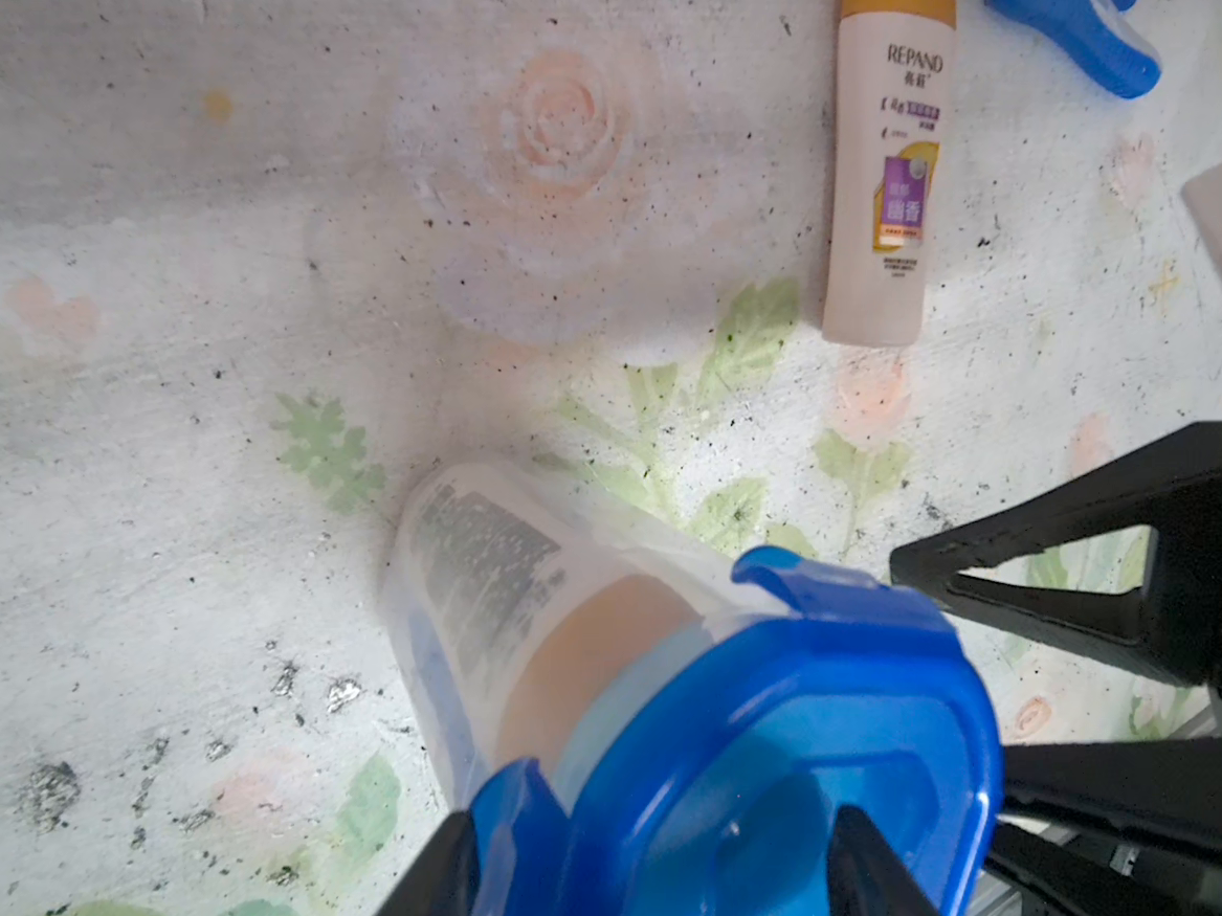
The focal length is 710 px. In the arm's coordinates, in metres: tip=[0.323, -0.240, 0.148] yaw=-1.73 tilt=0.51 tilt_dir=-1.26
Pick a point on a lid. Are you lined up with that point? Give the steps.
Lid: at (721, 846)
Going straight down, the gripper lands at: (661, 854)
Error right in the picture ≈ 0.005 m
Error up in the picture ≈ 0.005 m
Picture right, in the arm's axes = (cos(yaw), sin(yaw)) = (cos(-1.73), sin(-1.73)) = (-0.159, -0.987)
Picture up, in the arm's axes = (-sin(yaw), cos(yaw)) = (0.987, -0.159)
Move = error right × picture right + error up × picture up = 0.005 × (-0.159, -0.987) + 0.005 × (0.987, -0.159) = (0.004, -0.006) m
Target = tip + move = (0.323, -0.240) + (0.004, -0.006) = (0.327, -0.246) m
Distance to move = √(0.004² + (-0.006)²) = 0.007 m
Lined up (within 0.02 m)? 0.007 < 0.02, so yes
